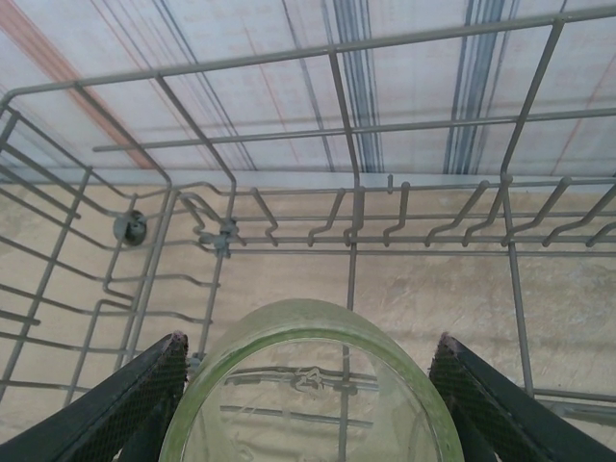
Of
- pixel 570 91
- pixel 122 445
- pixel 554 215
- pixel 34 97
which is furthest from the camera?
pixel 34 97

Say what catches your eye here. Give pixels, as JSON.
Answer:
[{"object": "translucent yellow-green cup", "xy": [308, 385]}]

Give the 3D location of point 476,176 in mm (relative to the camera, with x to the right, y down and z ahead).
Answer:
(154, -47, 340)

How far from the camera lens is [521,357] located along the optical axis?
0.855 ft

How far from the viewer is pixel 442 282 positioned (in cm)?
29.7

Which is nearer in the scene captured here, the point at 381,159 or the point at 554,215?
the point at 554,215

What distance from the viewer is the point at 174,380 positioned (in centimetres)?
8.6

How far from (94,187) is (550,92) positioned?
457mm

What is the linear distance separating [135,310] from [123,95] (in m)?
0.20

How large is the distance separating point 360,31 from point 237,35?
88mm

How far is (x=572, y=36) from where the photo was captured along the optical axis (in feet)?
0.75

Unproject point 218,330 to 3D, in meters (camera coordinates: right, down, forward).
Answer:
(-0.075, 0.087, 0.322)

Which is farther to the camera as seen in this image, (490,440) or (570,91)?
(570,91)

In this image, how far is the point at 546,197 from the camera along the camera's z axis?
303 millimetres

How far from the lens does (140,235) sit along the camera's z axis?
0.36 m

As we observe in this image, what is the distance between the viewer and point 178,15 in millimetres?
265

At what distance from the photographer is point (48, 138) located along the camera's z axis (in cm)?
41.2

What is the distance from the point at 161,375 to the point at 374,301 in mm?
241
